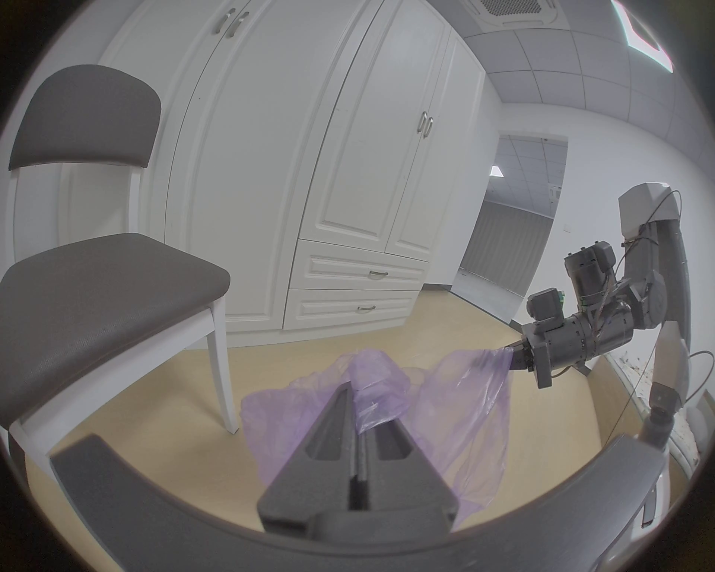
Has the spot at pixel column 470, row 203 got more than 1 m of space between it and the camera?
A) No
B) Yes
B) Yes

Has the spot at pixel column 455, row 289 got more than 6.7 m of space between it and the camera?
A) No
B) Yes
A) No

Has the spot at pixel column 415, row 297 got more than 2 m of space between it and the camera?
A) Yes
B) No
B) No

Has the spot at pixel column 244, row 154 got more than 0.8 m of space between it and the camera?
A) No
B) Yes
A) No

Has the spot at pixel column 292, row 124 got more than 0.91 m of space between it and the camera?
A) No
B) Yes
A) No

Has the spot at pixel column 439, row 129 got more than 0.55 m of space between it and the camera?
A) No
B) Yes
B) Yes

